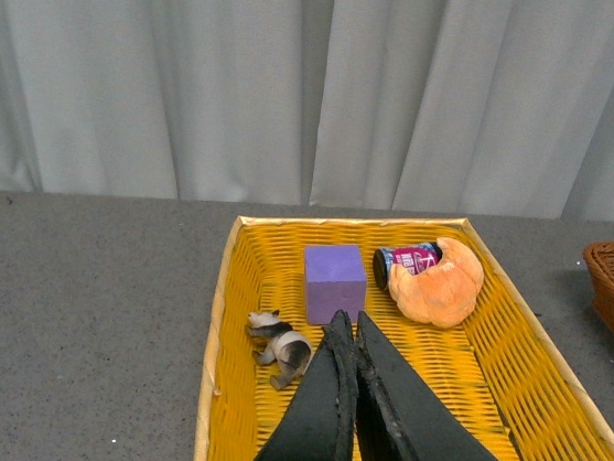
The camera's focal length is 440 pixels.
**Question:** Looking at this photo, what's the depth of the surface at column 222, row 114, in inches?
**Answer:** approximately 23.8 in

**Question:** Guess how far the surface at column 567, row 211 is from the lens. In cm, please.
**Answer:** approximately 69.9 cm

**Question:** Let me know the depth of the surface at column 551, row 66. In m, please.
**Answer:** approximately 0.555 m

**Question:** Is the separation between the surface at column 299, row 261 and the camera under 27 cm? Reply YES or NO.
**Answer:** NO

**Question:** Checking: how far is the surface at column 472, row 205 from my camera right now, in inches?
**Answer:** approximately 26.7 in

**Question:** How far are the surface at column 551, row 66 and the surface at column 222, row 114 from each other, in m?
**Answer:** approximately 0.427 m

